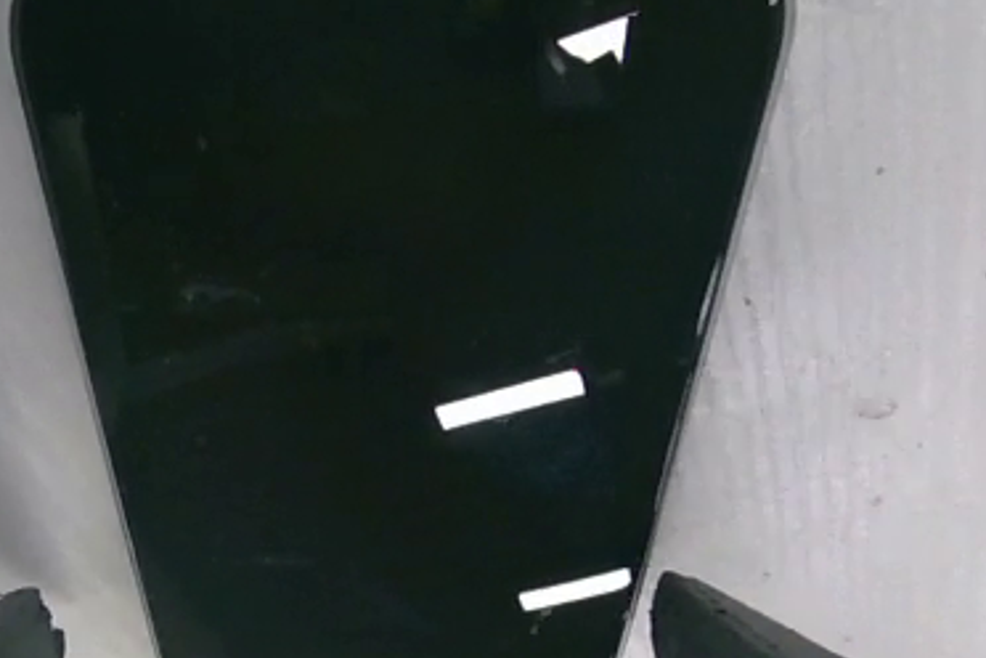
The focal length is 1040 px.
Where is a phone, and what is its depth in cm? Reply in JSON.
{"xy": [398, 141], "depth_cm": 10.2}
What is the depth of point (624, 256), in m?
0.11
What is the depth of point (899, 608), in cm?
16.9
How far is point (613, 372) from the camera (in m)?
0.12
